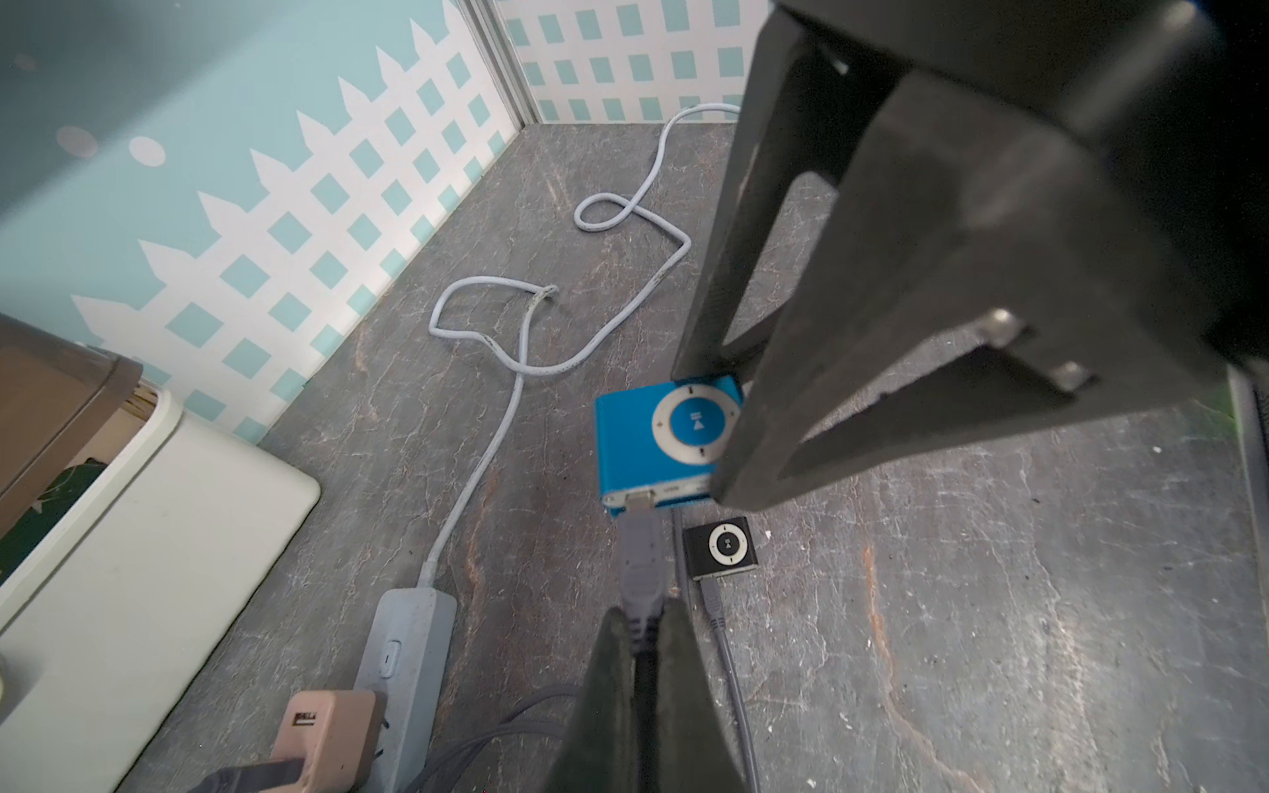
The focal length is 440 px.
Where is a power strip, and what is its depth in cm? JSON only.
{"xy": [407, 645], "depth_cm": 27.1}
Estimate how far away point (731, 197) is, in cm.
8.9
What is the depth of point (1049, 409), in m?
0.072
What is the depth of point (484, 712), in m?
0.267
